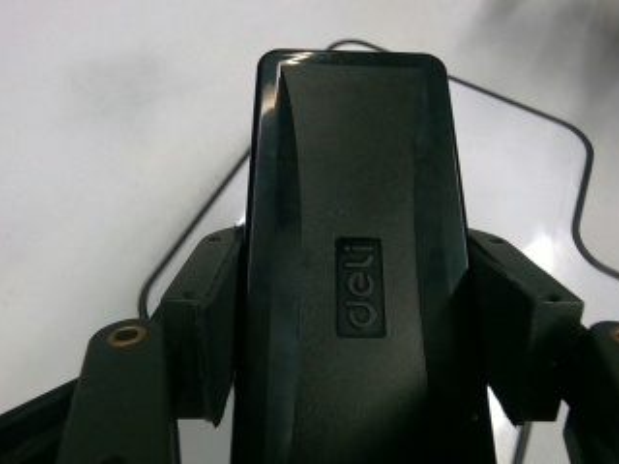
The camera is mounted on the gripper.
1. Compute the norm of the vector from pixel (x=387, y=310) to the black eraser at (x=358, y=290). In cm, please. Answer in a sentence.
It comes to 0.6 cm.
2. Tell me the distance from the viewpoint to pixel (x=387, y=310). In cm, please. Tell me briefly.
Close to 7.5 cm.
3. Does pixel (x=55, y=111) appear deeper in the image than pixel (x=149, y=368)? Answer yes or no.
yes
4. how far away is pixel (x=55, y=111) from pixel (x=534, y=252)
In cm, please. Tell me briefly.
Around 25.8 cm, point to point.
